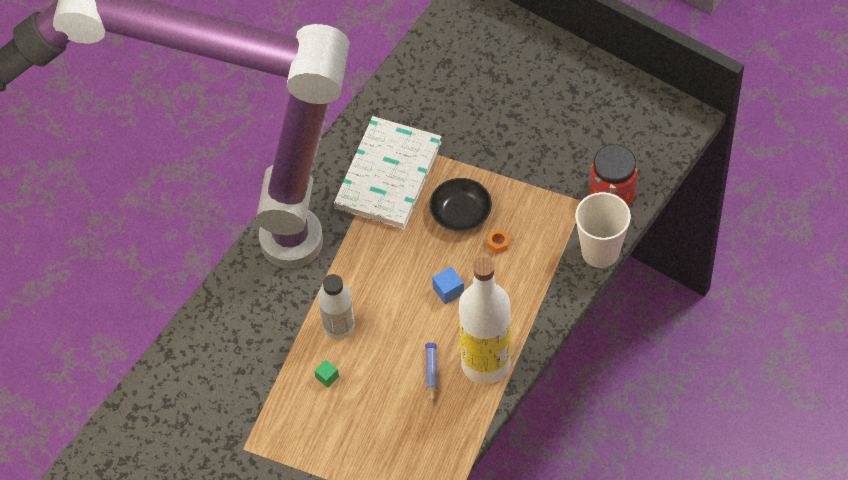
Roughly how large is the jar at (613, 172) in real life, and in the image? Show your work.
True span ≈ 7.7 cm
Endpoints: (612, 193), (616, 145)
Apparent span = √((616 − 612)² + (193 − 145)²) = 48 px
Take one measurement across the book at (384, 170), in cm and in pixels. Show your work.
True span ≈ 12.2 cm
Endpoints: (354, 158), (421, 186)
Apparent span = √((421 − 354)² + (186 − 158)²) = 73 px
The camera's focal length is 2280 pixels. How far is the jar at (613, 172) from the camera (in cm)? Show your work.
Depth = focal length × true span ÷ apparent span = 2280 × 7.7 ÷ 48 = 365.8 cm
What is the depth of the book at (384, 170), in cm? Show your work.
Depth = focal length × true span ÷ apparent span = 2280 × 12.2 ÷ 73 = 381.0 cm
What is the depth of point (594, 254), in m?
3.55
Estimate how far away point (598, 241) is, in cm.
350.2
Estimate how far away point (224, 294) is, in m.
3.59
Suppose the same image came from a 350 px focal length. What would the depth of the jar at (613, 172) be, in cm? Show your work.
Depth = focal length × true span ÷ apparent span = 350 × 7.7 ÷ 48 = 56.1 cm
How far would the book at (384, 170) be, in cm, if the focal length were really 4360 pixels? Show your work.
Depth = focal length × true span ÷ apparent span = 4360 × 12.2 ÷ 73 = 728.7 cm
